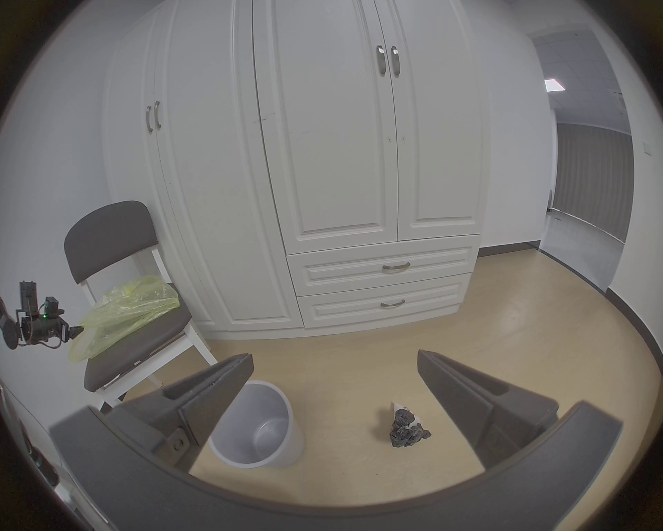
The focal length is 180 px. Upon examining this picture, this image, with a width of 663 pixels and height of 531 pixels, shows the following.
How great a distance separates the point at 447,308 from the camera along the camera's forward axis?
80.6 cm

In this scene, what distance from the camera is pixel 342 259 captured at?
2.087 feet

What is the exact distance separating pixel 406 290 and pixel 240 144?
803 millimetres

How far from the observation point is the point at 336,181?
51.3 cm

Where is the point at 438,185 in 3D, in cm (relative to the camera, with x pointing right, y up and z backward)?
(36.7, 27.4, -52.5)

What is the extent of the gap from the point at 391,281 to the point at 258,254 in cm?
51.7

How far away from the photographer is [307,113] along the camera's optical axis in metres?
0.41

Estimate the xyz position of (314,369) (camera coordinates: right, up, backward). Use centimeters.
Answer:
(-7.0, -42.8, -67.9)

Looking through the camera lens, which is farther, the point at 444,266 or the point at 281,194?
the point at 444,266

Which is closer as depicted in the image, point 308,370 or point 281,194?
point 281,194

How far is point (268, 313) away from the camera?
2.447 feet

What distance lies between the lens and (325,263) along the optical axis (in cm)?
64.0

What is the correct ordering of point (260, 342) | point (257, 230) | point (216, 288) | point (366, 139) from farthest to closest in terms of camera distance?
point (260, 342), point (216, 288), point (257, 230), point (366, 139)

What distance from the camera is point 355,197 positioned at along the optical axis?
53.9 centimetres

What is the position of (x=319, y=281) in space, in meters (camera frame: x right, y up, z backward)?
(-0.043, -0.059, -0.676)

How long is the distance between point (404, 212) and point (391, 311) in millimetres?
441

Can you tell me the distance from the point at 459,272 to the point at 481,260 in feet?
3.04

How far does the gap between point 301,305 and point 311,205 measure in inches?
15.75

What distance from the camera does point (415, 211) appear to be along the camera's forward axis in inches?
22.33

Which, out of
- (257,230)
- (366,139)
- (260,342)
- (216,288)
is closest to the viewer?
(366,139)

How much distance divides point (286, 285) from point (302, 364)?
351 millimetres

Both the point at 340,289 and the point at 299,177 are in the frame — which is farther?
the point at 340,289

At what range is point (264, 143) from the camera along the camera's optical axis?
445 mm
